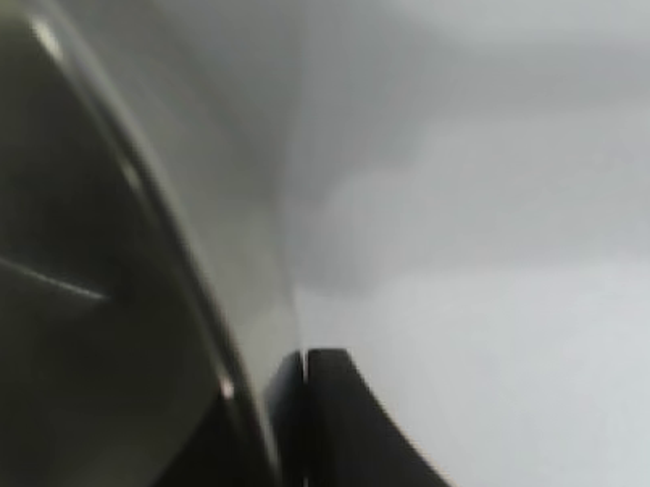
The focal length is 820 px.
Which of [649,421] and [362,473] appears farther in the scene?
[649,421]

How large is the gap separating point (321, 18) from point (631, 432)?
104 mm

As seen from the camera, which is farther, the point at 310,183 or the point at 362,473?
the point at 310,183

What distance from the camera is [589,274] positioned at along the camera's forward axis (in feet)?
0.55

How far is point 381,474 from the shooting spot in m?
0.09

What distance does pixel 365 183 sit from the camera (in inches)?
6.76

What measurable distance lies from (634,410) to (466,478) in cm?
3.8

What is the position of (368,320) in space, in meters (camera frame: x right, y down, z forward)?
(0.009, 0.017, 0.181)

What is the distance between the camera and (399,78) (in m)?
0.16

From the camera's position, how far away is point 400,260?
17.6 centimetres

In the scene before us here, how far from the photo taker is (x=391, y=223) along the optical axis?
6.83 inches

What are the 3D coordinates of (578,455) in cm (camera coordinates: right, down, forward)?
(5.2, 4.4, 17.8)

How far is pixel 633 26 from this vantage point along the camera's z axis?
6.01 inches

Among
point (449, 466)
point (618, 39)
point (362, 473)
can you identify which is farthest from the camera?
point (449, 466)

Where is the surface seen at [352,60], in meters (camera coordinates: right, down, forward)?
(0.006, -0.037, 0.165)

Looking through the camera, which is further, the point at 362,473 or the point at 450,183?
the point at 450,183

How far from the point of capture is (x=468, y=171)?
0.548 ft

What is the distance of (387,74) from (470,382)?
0.07m

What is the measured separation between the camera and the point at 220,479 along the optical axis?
3.31 inches

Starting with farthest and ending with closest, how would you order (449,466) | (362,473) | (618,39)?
(449,466) → (618,39) → (362,473)

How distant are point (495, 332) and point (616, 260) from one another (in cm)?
2.8

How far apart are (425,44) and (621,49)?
0.116 feet

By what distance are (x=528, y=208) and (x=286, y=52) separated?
0.189ft
